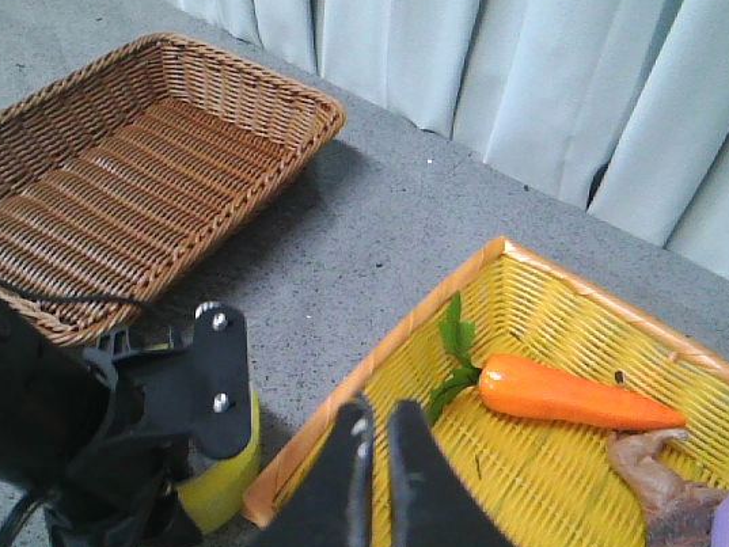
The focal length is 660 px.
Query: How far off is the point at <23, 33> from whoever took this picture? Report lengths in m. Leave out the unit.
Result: 0.780
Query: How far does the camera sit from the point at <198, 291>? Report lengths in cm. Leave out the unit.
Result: 54.0
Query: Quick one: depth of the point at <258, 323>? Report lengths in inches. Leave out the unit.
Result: 20.6
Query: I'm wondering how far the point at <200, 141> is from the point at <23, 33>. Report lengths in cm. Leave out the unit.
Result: 30.7
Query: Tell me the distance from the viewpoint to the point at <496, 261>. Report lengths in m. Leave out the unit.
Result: 0.508
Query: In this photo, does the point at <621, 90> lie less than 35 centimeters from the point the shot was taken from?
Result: No
